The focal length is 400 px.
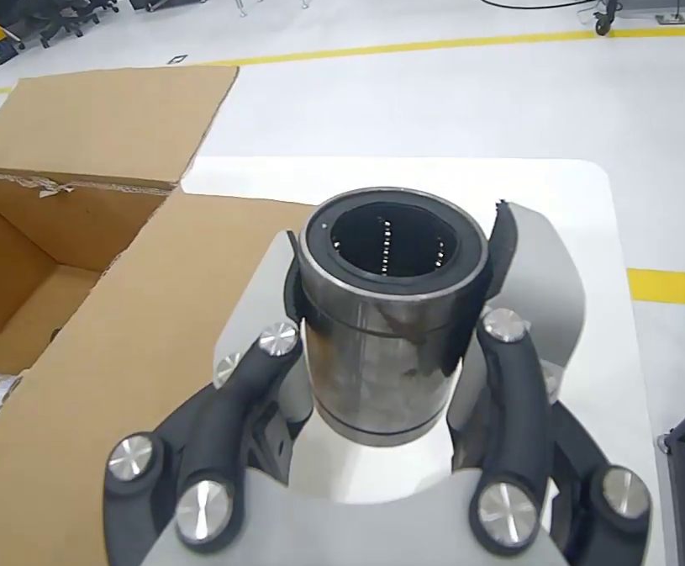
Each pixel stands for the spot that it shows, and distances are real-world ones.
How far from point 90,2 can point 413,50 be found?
12.236 ft

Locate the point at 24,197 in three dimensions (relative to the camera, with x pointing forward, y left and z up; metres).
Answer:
(0.381, 0.301, 0.080)

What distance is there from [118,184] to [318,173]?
258 millimetres

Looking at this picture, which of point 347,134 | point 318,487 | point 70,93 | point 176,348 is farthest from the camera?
point 347,134

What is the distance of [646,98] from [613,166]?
1.517 feet

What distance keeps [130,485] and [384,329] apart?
0.184 feet

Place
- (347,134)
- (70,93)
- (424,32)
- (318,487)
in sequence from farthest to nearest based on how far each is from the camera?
(424,32) → (347,134) → (70,93) → (318,487)

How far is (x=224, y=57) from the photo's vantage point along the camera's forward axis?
258.0 cm

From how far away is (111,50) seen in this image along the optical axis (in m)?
3.31

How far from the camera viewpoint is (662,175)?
1141 mm

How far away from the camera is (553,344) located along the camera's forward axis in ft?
0.27

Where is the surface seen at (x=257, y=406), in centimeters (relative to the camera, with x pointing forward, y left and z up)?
(8.1, 1.7, -2.4)

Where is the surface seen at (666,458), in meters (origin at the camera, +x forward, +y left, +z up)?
(0.710, -0.604, -0.336)

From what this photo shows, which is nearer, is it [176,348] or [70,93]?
[176,348]

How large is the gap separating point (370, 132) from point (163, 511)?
175.8 centimetres

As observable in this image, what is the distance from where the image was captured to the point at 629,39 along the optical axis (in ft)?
5.37

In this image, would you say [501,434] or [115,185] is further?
[115,185]

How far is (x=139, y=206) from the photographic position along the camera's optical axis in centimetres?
32.1

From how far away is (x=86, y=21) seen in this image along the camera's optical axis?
12.708ft

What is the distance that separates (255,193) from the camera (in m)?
0.53

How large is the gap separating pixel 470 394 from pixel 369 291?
3.1cm

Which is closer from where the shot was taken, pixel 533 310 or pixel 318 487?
pixel 533 310

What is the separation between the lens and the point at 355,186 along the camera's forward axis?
1.603ft
